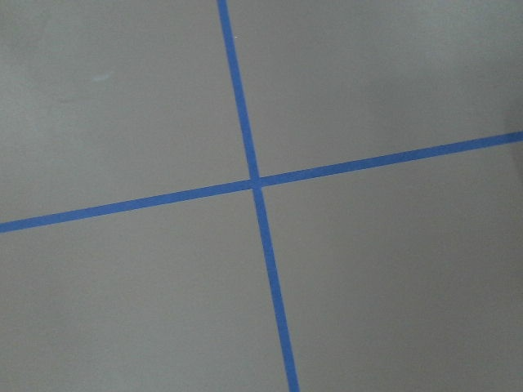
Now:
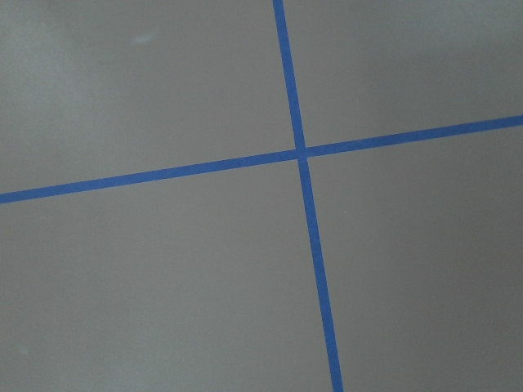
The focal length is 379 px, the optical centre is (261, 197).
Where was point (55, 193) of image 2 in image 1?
[18, 229]
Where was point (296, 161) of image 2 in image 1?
[251, 190]
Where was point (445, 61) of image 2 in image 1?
[389, 92]
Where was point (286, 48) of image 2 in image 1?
[238, 83]
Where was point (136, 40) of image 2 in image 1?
[95, 79]
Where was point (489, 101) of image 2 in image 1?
[433, 128]
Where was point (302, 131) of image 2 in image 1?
[256, 162]
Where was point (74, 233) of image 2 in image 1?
[37, 267]
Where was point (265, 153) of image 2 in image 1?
[221, 183]
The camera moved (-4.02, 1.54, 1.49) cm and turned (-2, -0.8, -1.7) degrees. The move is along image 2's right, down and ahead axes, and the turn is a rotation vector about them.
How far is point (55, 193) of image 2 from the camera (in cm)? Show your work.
In image 1: (18, 229)
Lens distortion: small
Without the rotation = (18, 229) rotated by (2, 0.8, 1.7) degrees = (25, 208)
Parallax in x = 25 - 55 = -30 px
Pixels from centre = 25 - 261 = -236 px
Depth = (focal length * move right - pixels from centre * move ahead) / parallax = (379 * (-4.02) - (-236) * 1.49) / (-30) = (-1523.58 - (-351.64)) / (-30) = -1171.94 / (-30) = 39.1 cm
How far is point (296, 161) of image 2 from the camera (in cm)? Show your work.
In image 1: (251, 190)
Lens distortion: small
Without the rotation = (251, 190) rotated by (2, 0.8, 1.7) degrees = (257, 177)
Parallax in x = 257 - 296 = -39 px
Pixels from centre = 257 - 261 = -4 px
Depth = (focal length * move right - pixels from centre * move ahead) / parallax = (379 * (-4.02) - (-4) * 1.49) / (-39) = (-1523.58 - (-5.96)) / (-39) = -1517.62 / (-39) = 38.9 cm
